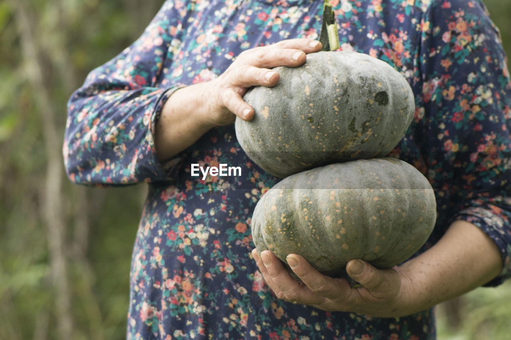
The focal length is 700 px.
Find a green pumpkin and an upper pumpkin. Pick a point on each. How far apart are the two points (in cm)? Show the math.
Green pumpkin: pixel (348, 214), depth ≈ 75.4 cm
Upper pumpkin: pixel (327, 114), depth ≈ 76.3 cm
Difference across the image ≈ 11.2 cm
Depth difference = 76.3 − 75.4 = 0.9 cm
Distance = √(difference across the image² + depth difference²) = √(11.2² + 0.9²) = 11.2 cm
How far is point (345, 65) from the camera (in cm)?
77.4
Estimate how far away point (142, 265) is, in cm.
102.0
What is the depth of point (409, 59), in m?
0.930
